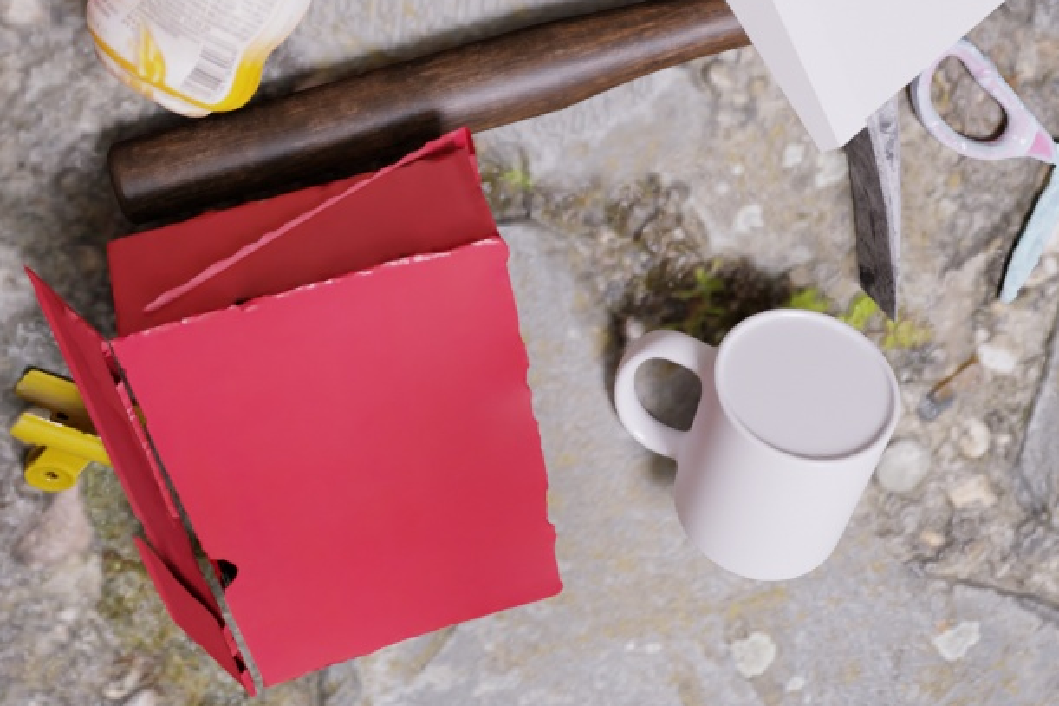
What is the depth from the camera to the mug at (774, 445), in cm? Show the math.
Edge pixels: (614, 411), (900, 411)
Real span across the line of sight ≈ 11.7 cm
Span in the image = 900 - 614 = 286 px
Focal length ≈ 1590 px
Depth = focal length × real span / span in the image = 1590 × 11.7 / 286 = 65.0 cm
